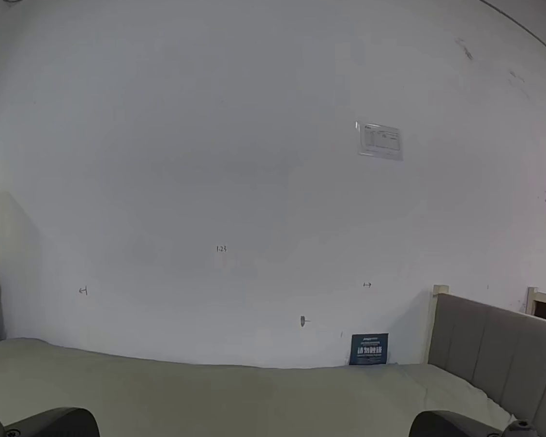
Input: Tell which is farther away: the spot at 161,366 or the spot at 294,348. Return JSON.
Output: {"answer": "spot at 294,348"}
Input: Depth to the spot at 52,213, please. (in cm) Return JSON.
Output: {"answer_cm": 104.8}
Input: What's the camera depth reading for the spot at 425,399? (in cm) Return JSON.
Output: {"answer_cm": 64.8}
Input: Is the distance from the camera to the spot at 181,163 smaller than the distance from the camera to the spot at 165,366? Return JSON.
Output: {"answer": false}
